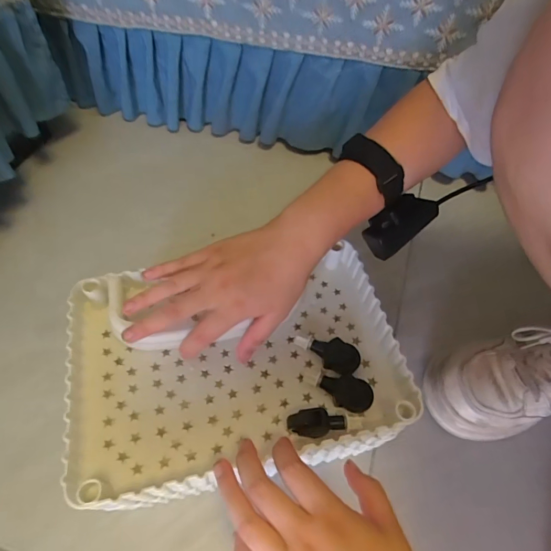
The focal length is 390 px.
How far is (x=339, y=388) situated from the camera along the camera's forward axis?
35.3 cm

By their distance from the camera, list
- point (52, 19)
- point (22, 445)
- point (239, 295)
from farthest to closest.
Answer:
point (52, 19), point (22, 445), point (239, 295)

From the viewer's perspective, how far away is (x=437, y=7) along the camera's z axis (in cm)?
47.4

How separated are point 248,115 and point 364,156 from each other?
37.9 cm

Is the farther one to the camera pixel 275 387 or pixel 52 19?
pixel 52 19

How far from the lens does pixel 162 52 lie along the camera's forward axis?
0.614 metres

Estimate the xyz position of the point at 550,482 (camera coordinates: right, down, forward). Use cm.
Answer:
(30.0, 22.6, 43.1)

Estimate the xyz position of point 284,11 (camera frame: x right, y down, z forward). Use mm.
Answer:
(11, -346, 517)

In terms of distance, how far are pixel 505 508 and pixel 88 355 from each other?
452 mm

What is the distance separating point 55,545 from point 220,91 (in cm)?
62.1

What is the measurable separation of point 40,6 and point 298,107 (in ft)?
1.345

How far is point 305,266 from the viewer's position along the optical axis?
34.1cm

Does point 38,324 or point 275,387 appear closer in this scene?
point 275,387

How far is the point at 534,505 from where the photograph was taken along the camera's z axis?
0.419 m

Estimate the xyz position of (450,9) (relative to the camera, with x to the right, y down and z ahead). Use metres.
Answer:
(0.210, -0.319, 0.473)

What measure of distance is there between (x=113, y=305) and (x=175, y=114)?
0.462 m

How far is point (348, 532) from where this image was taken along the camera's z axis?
0.803 ft

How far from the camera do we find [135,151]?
666 mm

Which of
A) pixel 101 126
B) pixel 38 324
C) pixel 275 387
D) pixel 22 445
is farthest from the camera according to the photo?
pixel 101 126

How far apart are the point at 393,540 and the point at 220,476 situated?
4.73 inches

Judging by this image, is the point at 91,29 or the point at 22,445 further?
the point at 91,29

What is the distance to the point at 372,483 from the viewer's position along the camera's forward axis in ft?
0.927

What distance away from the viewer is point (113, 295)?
0.370 metres
